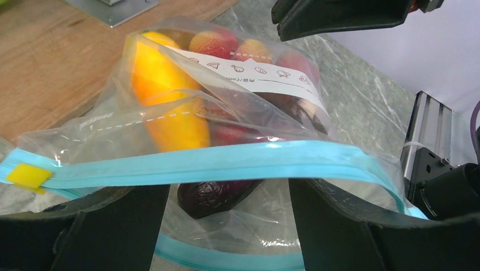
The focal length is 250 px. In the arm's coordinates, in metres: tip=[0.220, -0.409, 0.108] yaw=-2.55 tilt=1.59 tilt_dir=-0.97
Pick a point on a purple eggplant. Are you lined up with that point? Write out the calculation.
Purple eggplant: pixel (209, 197)
Spot straight below the gripper: (212, 196)
Offset right in the image ≈ -0.001 m
Offset up in the image ≈ 0.000 m
Image right, in the arm's axes = (cos(yaw), sin(yaw)) = (cos(-2.55), sin(-2.55)) = (-0.830, -0.558)
Image up, in the arm's axes = (-sin(yaw), cos(yaw)) = (0.558, -0.830)
Move = offset right * image right + offset up * image up = -0.001 * (-0.830, -0.558) + 0.000 * (0.558, -0.830) = (0.001, 0.001) m
Goal = tip + move = (0.220, -0.409) + (0.001, 0.001) = (0.221, -0.408) m
Distance to move = sqrt(0.001^2 + 0.001^2) = 0.001 m
Lined up (within 0.02 m)? 0.001 < 0.02, so yes
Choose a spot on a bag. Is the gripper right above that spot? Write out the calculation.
Bag: pixel (209, 116)
Spot straight below the gripper: (212, 196)
Offset right in the image ≈ -0.018 m
Offset up in the image ≈ 0.020 m
Image right, in the arm's axes = (cos(yaw), sin(yaw)) = (cos(-2.55), sin(-2.55)) = (-0.830, -0.558)
Image up, in the arm's axes = (-sin(yaw), cos(yaw)) = (0.558, -0.830)
Move = offset right * image right + offset up * image up = -0.018 * (-0.830, -0.558) + 0.020 * (0.558, -0.830) = (0.026, -0.007) m
Goal = tip + move = (0.220, -0.409) + (0.026, -0.007) = (0.246, -0.416) m
Distance to move = sqrt(0.026^2 + (-0.007)^2) = 0.027 m
Lined up (within 0.02 m)? 0.027 >= 0.02, so no
